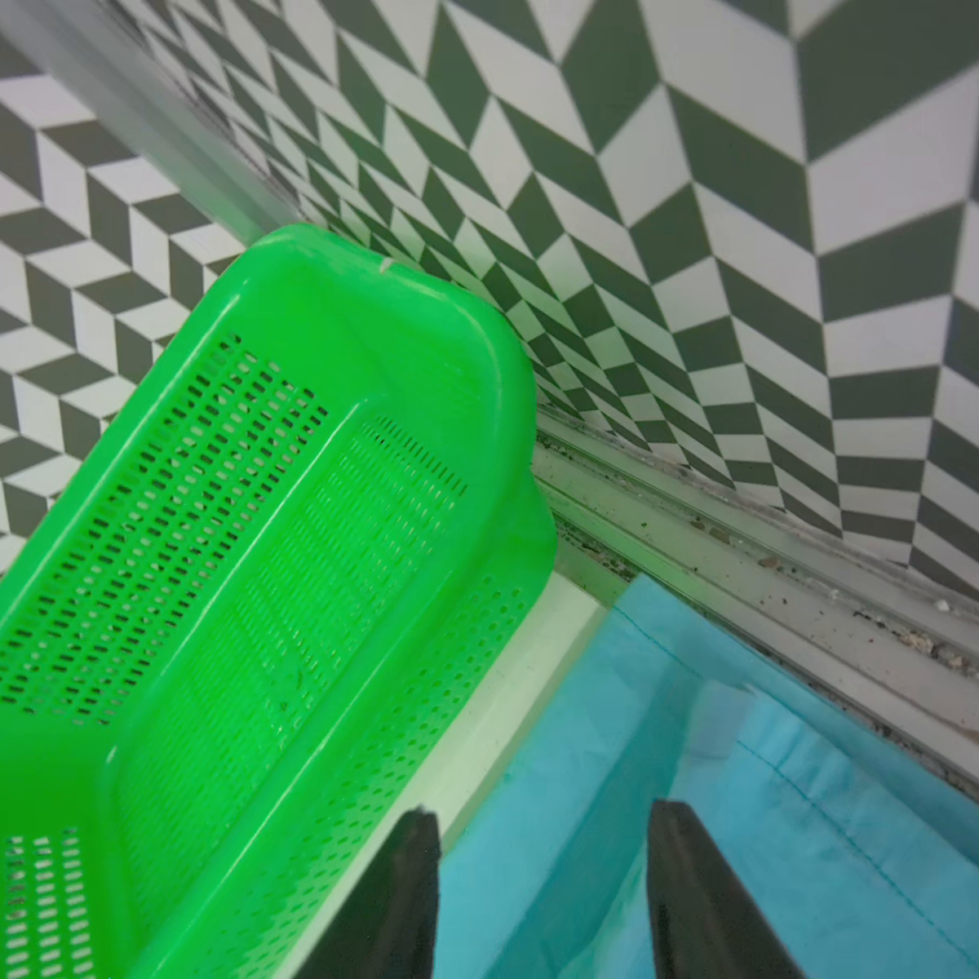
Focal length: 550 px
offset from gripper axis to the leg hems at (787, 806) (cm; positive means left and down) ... [-7.9, 5.5]
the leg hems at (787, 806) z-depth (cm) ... 15.8
